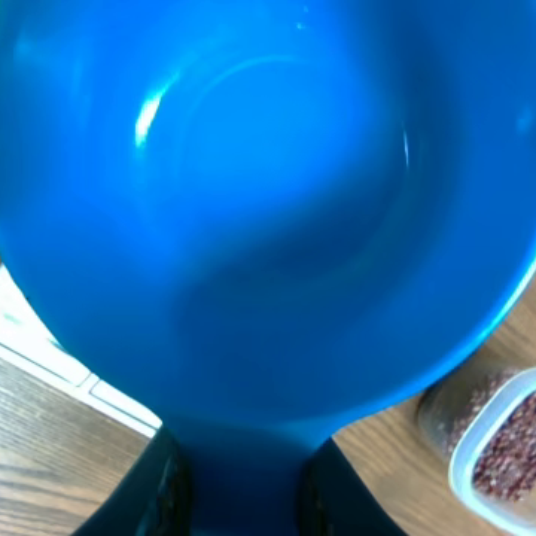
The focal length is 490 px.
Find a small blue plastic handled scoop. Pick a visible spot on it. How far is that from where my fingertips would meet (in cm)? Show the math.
Where the fingertips would meet: at (247, 440), depth: about 9.5 cm
Small blue plastic handled scoop: at (276, 171), depth: about 11.1 cm
Forward = object depth - fingertip depth = 11.1 - 9.5 = 1.6 cm
Right of the fingertips: about 0.6 cm
Down from the fingertips: about -5.6 cm
Distance = sqrt(forward^2 + right^2 + down^2) = sqrt(1.6^2 + 0.6^2 + (-5.6)^2) = 5.9 cm
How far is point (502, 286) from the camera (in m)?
0.07
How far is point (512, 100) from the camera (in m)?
0.07
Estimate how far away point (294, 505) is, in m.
0.08
